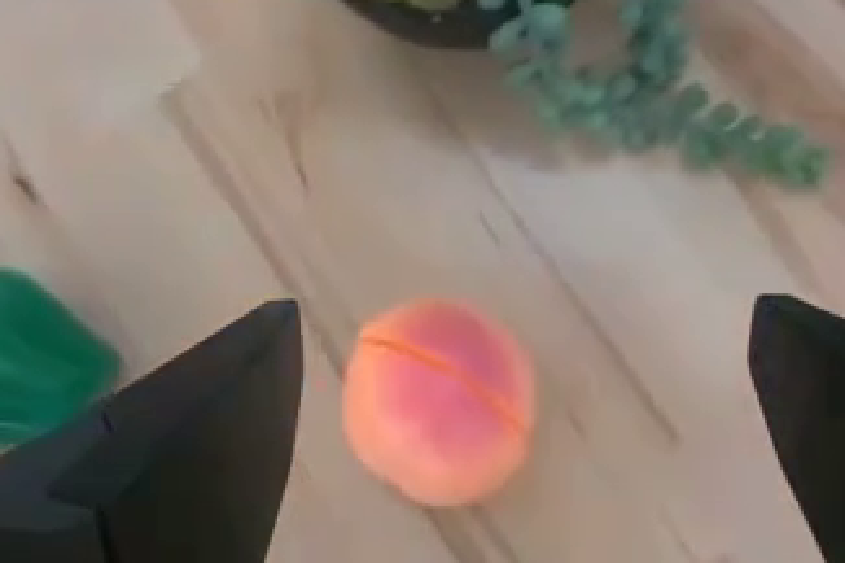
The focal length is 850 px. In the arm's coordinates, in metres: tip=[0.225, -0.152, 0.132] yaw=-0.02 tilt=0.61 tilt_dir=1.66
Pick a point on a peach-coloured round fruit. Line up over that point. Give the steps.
Peach-coloured round fruit: pixel (436, 390)
Where the gripper would land: (521, 363)
Offset right in the picture: about -0.022 m
Offset up in the picture: about -0.007 m
Picture right, in the arm's axes = (cos(yaw), sin(yaw)) = (cos(-0.02), sin(-0.02)) = (1.000, -0.020)
Picture up, in the arm's axes = (-sin(yaw), cos(yaw)) = (0.020, 1.000)
Move = offset right * picture right + offset up * picture up = -0.022 * (1.000, -0.020) + (-0.007) * (0.020, 1.000) = (-0.022, -0.007) m
New position = tip + move = (0.225, -0.152) + (-0.022, -0.007) = (0.203, -0.159) m
Length of the move = sqrt((-0.022)^2 + (-0.007)^2) = 0.023 m
Lined up before the move (within 0.02 m)? 0.023 >= 0.02, so no
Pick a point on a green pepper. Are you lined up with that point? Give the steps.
Green pepper: pixel (6, 364)
Where the gripper would land: (521, 363)
Offset right in the picture: about -0.139 m
Offset up in the picture: about -0.002 m
Picture right, in the arm's axes = (cos(yaw), sin(yaw)) = (cos(-0.02), sin(-0.02)) = (1.000, -0.020)
Picture up, in the arm's axes = (-sin(yaw), cos(yaw)) = (0.020, 1.000)
Move = offset right * picture right + offset up * picture up = -0.139 * (1.000, -0.020) + (-0.002) * (0.020, 1.000) = (-0.139, 0.001) m
New position = tip + move = (0.225, -0.152) + (-0.139, 0.001) = (0.086, -0.151) m
Length of the move = sqrt((-0.139)^2 + 0.001^2) = 0.139 m
Lined up (within 0.02 m)? 0.139 >= 0.02, so no
